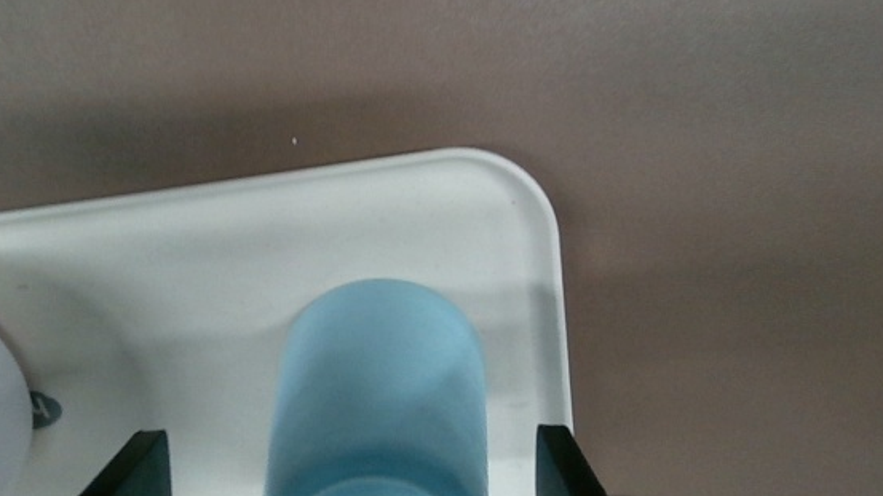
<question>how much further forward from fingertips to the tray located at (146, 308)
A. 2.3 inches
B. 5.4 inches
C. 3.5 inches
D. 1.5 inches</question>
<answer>A</answer>
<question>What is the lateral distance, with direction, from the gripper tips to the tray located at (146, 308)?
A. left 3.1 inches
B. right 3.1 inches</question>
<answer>A</answer>
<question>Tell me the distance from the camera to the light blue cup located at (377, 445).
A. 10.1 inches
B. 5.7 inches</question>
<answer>B</answer>
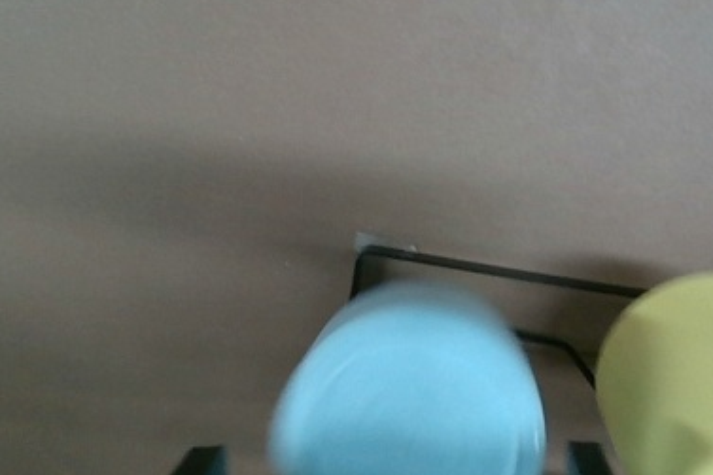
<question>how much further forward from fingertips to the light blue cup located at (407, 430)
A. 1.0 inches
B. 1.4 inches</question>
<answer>A</answer>
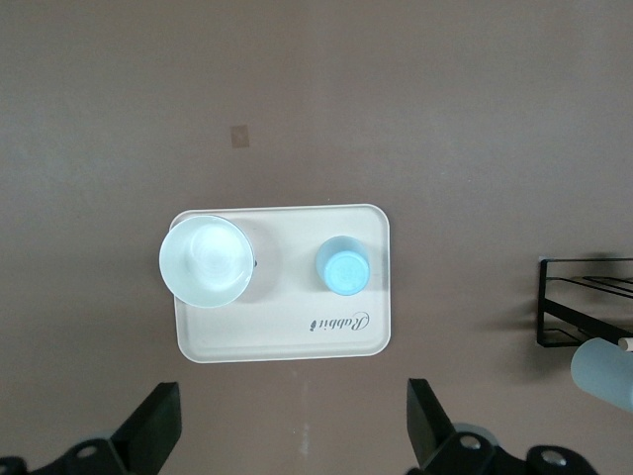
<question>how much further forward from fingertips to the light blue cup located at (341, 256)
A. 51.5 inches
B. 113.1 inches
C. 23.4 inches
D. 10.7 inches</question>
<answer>D</answer>
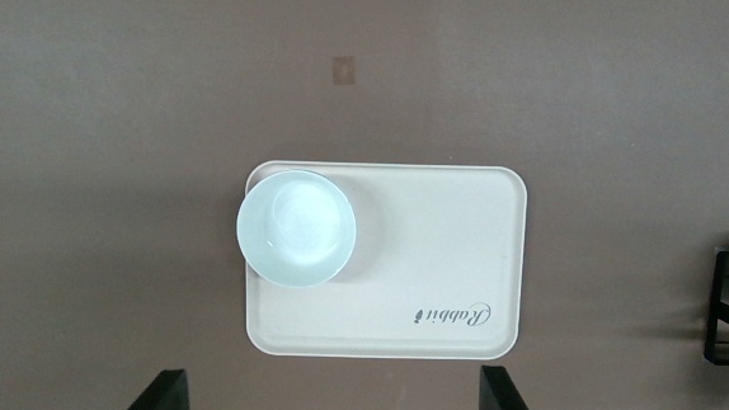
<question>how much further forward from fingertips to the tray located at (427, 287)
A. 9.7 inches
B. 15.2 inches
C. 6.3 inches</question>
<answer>B</answer>
